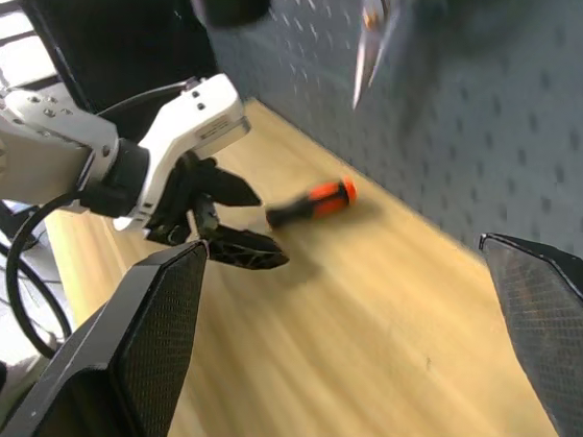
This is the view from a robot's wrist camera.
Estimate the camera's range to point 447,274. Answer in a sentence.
Its depth is about 32.4 cm.

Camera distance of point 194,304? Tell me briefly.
Depth: 9.7 cm.

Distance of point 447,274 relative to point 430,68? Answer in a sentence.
It comes to 15.9 cm.

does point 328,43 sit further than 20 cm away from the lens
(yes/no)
yes

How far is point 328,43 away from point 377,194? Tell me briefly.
Estimated: 14.7 cm.

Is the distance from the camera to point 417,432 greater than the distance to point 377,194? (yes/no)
no

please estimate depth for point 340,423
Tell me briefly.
About 26.0 cm.

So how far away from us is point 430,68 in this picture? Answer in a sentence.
Its depth is about 27.1 cm.

